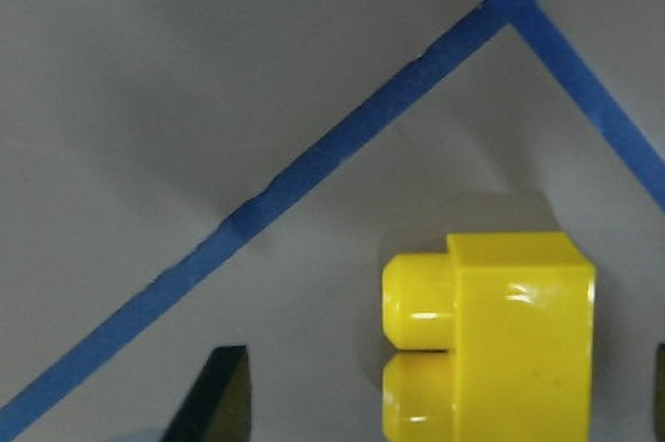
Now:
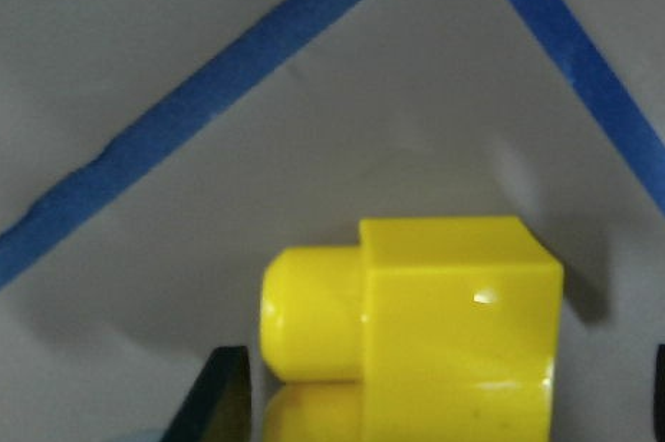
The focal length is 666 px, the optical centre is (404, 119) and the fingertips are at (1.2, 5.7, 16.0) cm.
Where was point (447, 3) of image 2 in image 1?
[506, 77]
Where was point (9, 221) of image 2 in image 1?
[205, 235]
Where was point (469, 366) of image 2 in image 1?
[529, 340]
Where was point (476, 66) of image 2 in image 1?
[529, 121]
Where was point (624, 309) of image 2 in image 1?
[649, 302]
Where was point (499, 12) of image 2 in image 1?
[545, 82]
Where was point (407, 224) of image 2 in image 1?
[482, 237]
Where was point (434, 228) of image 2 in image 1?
[502, 240]
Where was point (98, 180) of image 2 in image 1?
[265, 205]
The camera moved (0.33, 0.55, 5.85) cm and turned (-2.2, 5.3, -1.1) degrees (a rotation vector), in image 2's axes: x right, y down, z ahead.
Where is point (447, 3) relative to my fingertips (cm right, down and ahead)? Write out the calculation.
In image 1: (506, 77)
Lens distortion: small
Without the rotation = (506, 77) rotated by (2.2, -5.3, 1.1) degrees = (445, 53)
Shift in y = 53 - 3 = 50 px
Pixels from centre = 53 - 119 = -66 px
Depth = (focal length · move down - pixels from centre · move ahead) / shift = (666 · 0.55 - (-66) · 5.85) / 50 = (366.3 - (-386.1)) / 50 = 752.4 / 50 = 15.0 cm
Right of the camera = (x - centre x) · depth / focal length = (447 - 404) · 15.0 / 666 = 1.0 cm
Down from the camera = (y - centre y) · depth / focal length = (3 - 119) · 15.0 / 666 = -2.6 cm
From the fingertips = (right, down, depth) - fingertips = (1.0, -2.6, 15.0) - (1.2, 5.7, 16.0) = (-0.2, -8.3, -1.0) cm
Between the fingers? no
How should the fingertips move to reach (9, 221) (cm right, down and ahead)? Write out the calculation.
In image 1: (205, 235)
Lens distortion: small
Without the rotation = (205, 235) rotated by (2.2, -5.3, 1.1) degrees = (135, 208)
Shift in x = 135 - 9 = 126 px
Pixels from centre = 135 - 404 = -269 px
Depth = (focal length · move right - pixels from centre · move ahead) / shift = (666 · 0.33 - (-269) · 5.85) / 126 = (219.78 - (-1573.65)) / 126 = 1793.43 / 126 = 14.2 cm
Right of the camera = (x - centre x) · depth / focal length = (9 - 404) · 14.2 / 666 = -8.4 cm
Down from the camera = (y - centre y) · depth / focal length = (221 - 119) · 14.2 / 666 = 2.2 cm
From the fingertips = (right, down, depth) - fingertips = (-8.4, 2.2, 14.2) - (1.2, 5.7, 16.0) = (-9.6, -3.5, -1.8) cm
Between the fingers? no
